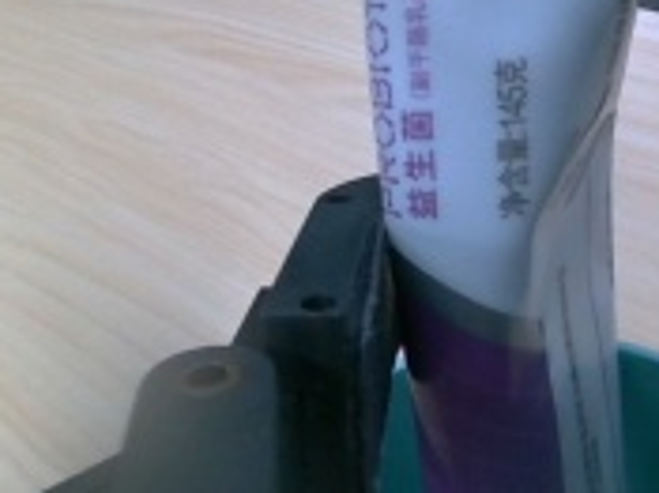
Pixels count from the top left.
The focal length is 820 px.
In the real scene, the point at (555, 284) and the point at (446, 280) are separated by 0.011 metres, point to point.
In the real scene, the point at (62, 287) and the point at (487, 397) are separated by 0.246 metres, point to point.
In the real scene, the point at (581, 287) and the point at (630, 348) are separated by 0.036 metres, point to point.
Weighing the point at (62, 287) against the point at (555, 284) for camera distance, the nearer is the point at (555, 284).
